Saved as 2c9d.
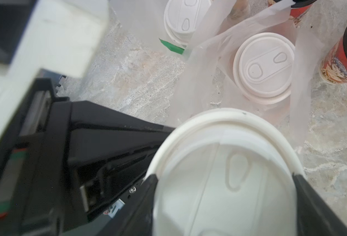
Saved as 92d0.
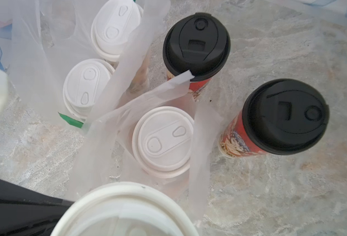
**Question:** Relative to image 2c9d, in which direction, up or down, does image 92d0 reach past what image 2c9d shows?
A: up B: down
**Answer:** A: up

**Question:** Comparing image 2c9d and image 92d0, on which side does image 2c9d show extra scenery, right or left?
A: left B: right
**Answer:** A: left

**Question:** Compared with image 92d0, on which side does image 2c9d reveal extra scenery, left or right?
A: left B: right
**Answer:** A: left

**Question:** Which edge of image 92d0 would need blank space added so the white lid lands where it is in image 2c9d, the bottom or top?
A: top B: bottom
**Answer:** B: bottom

